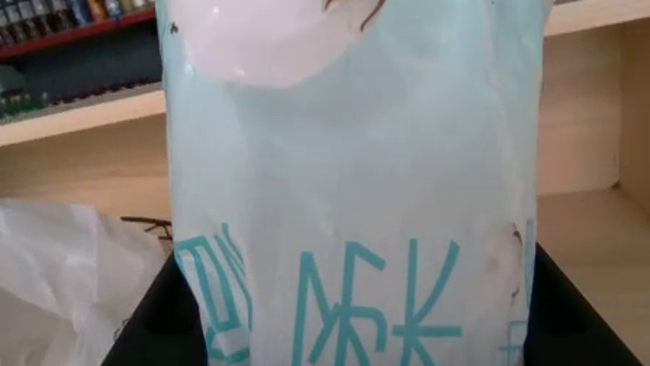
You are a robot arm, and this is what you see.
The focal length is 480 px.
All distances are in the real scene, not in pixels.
Prompt: how far the spot at (108,70) from the spot at (54,170)
Response: 178 cm

Prompt: Please tell me the depth of the spot at (594,285) as seen from the camera.
Response: 33 cm

Prompt: Now find how far the spot at (38,356) is from the spot at (556,166).
Response: 47 cm

Prompt: Does the gap between the lens and the spot at (54,170) exceed 84 cm?
Response: Nope

Prompt: Am I right that the spot at (38,356) is closer to the camera than the spot at (3,32), or not?
Response: Yep

